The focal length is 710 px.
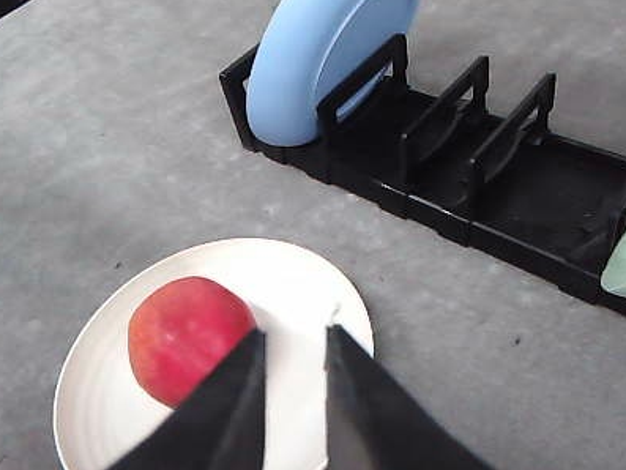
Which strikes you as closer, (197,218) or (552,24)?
(197,218)

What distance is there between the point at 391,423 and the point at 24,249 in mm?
555

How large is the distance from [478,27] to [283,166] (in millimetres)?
245

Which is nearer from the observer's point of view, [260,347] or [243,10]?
[260,347]

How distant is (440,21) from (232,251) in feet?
1.115

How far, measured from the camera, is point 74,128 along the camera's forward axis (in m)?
0.695

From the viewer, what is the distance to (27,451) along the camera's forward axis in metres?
0.460

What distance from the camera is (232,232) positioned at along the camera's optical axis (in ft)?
1.823

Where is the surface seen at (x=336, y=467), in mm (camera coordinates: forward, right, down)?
(110, 3, 34)

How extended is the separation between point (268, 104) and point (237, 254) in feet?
0.362

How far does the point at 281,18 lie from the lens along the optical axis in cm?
44.3

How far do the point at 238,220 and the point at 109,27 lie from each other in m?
0.396

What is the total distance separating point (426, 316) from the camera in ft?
1.540

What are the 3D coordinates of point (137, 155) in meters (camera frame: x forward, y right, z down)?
(0.645, -0.160, -0.073)

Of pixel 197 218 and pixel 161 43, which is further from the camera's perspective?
pixel 161 43

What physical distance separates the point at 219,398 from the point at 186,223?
0.483 m

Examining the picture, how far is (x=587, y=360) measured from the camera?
16.84 inches

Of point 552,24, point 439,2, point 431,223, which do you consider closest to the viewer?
point 431,223

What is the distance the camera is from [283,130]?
52.2 centimetres

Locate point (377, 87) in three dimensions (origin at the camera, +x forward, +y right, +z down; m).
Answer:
(0.584, 0.054, -0.122)

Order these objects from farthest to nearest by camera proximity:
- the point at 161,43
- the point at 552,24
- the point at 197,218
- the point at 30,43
1. the point at 30,43
2. the point at 161,43
3. the point at 552,24
4. the point at 197,218

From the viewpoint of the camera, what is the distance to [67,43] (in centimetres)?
81.8

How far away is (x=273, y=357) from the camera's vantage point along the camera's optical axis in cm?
46.8
